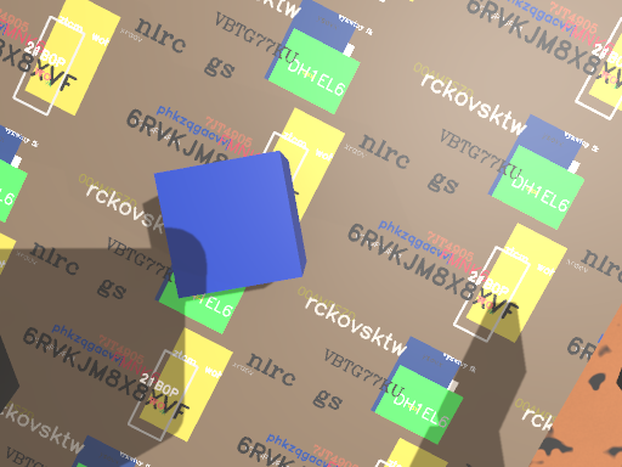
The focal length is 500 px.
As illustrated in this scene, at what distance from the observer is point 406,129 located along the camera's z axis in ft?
0.367

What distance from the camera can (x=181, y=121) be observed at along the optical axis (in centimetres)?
11.3

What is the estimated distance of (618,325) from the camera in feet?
0.467

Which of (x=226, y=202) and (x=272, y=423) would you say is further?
(x=272, y=423)

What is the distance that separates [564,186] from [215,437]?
0.099m

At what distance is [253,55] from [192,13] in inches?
0.64

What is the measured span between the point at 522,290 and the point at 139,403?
0.306ft

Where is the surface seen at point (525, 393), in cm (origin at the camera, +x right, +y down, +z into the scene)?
(5.0, 3.7, 11.5)

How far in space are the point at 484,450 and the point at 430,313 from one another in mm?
35

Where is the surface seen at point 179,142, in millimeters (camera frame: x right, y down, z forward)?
(-30, -21, 113)

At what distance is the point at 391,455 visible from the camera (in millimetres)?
117

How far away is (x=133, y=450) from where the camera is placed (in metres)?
0.119

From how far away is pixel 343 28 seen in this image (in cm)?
11.1

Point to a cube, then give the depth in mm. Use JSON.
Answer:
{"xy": [231, 224], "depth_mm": 91}

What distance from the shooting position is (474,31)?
11.0 cm

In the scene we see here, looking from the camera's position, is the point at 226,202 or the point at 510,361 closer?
the point at 226,202

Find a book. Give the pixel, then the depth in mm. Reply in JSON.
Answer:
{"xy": [397, 213], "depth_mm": 113}

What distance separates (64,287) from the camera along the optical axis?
0.116m
